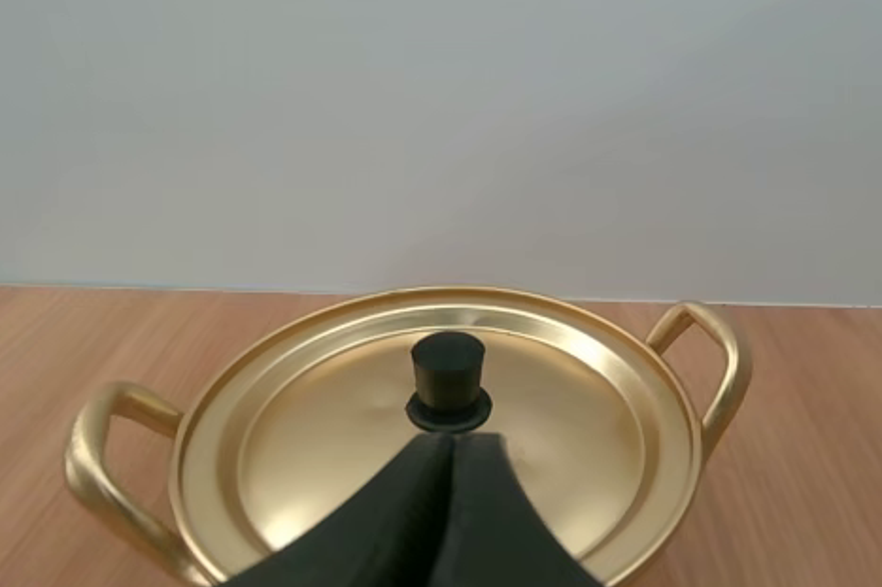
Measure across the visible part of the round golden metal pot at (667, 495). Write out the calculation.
Physical size ≈ 19.3 cm
Opposite edges: (70, 438), (722, 435)
Size in pixels = √((722 - 70)² + (438 - 435)²) = 652 px
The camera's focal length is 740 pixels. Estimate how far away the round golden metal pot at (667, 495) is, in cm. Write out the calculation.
Depth = focal length × physical size / size in pixels = 740 × 19.3 / 652 = 21.9 cm
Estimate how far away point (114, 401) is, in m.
0.221
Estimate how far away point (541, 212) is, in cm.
42.3
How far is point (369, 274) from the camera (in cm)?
44.3
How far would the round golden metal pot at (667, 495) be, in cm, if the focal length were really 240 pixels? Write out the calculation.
Depth = focal length × physical size / size in pixels = 240 × 19.3 / 652 = 7.1 cm
